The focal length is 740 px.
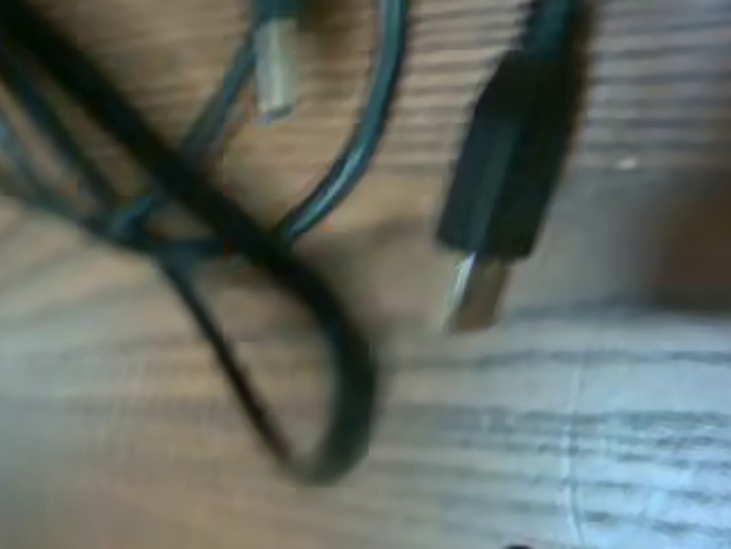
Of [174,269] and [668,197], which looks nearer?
[668,197]

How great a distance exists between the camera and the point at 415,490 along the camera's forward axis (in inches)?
6.27

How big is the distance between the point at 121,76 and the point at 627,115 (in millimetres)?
100

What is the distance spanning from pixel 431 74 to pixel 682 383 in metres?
0.06

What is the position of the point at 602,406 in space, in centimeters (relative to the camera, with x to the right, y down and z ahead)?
(4.0, 2.3, 13.6)

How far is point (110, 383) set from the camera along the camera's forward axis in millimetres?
194

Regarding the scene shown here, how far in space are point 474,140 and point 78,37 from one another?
0.324 ft

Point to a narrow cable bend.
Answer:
[347, 427]

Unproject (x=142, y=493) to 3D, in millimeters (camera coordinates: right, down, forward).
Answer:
(-64, 63, 204)

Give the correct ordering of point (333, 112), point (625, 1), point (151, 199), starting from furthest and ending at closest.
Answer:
point (151, 199)
point (333, 112)
point (625, 1)

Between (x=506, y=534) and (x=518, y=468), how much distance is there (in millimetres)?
16

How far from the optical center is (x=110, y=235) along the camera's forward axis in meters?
0.17

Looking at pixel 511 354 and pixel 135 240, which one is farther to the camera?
pixel 135 240

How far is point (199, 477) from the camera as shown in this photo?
0.19 m

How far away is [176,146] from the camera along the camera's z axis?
0.516 feet

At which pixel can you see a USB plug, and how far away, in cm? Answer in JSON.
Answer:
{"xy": [495, 156], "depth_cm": 10.8}

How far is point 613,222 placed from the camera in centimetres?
12.5

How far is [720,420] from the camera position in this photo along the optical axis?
0.421 feet

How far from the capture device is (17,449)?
22.7cm
